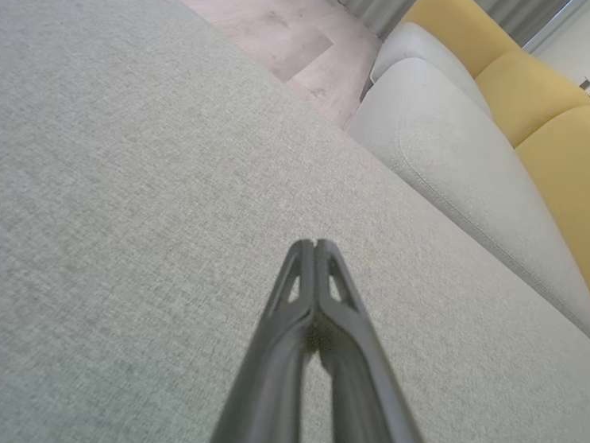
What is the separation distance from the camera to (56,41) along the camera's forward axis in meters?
0.222

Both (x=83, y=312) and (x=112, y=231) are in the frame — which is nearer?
(x=83, y=312)

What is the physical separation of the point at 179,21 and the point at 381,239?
0.260 meters

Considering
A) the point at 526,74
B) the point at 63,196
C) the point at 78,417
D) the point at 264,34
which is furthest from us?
the point at 526,74

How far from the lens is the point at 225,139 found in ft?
0.821

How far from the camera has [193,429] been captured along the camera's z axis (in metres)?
0.136

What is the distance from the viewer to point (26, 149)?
0.165 metres

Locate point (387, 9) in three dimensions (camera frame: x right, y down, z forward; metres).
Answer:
(0.796, -1.812, 3.255)

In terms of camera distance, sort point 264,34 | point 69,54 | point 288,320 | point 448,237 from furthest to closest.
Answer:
1. point 264,34
2. point 448,237
3. point 69,54
4. point 288,320

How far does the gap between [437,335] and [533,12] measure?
3755 mm

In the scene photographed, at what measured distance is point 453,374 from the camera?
0.752ft

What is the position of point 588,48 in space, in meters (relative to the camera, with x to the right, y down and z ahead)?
(1.753, -1.032, 2.178)

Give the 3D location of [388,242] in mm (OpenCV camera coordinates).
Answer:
(70, 16, 285)

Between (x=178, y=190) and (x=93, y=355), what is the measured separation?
9.0cm

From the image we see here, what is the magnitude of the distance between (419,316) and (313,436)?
0.118m

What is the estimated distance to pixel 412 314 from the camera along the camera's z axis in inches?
9.59

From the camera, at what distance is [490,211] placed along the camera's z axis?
63.9 cm

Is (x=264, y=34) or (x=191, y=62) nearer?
(x=191, y=62)

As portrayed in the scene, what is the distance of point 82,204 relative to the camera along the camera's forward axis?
16.3 cm

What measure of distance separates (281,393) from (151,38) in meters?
0.296

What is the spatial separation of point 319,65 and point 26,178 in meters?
1.800

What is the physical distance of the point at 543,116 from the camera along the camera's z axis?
152.6cm
